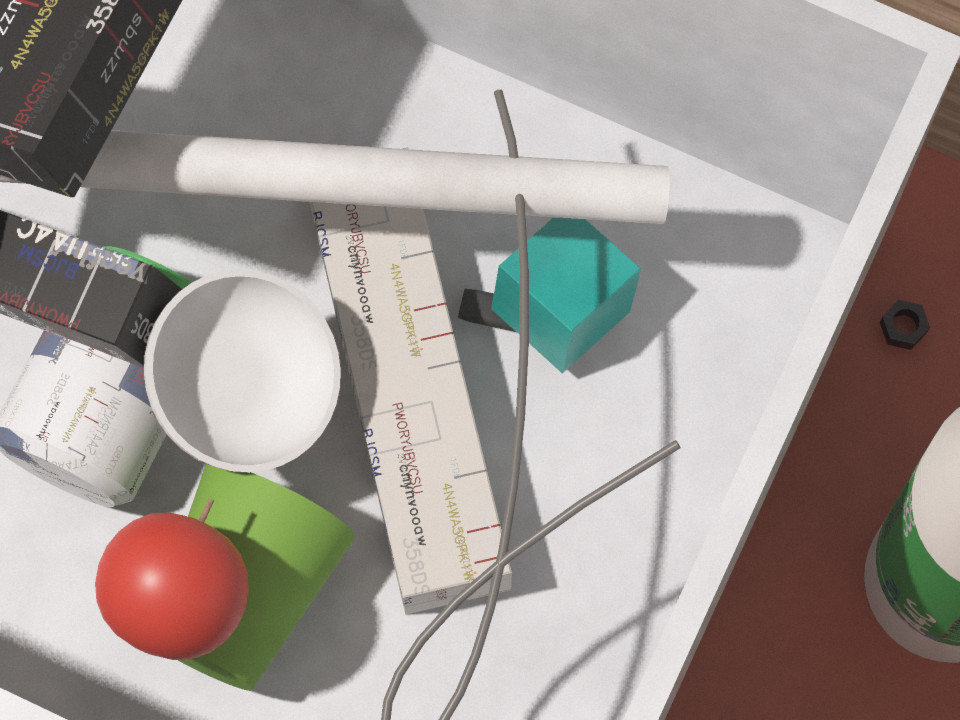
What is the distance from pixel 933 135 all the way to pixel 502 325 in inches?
32.69

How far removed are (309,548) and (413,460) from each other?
6.6 centimetres

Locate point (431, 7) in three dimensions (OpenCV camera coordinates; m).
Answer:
(-0.022, -0.162, 1.334)

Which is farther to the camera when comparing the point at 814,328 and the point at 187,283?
the point at 187,283

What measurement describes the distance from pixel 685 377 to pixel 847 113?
0.530 ft

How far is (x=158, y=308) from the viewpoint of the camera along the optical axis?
1.24 meters

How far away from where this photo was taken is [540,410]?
132.6 centimetres

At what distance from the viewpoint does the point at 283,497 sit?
124.1 cm

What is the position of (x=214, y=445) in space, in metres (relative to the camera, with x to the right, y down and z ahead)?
(-0.114, 0.037, 1.253)

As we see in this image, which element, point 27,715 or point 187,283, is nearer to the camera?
point 27,715

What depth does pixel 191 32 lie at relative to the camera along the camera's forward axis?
54.20 inches

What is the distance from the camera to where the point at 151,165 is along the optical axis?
48.17 inches

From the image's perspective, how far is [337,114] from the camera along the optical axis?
1.36 meters

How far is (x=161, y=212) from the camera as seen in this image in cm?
135.2

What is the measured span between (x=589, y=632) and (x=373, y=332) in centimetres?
16.5

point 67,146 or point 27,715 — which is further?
point 67,146

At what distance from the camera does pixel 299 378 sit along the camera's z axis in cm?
127.2
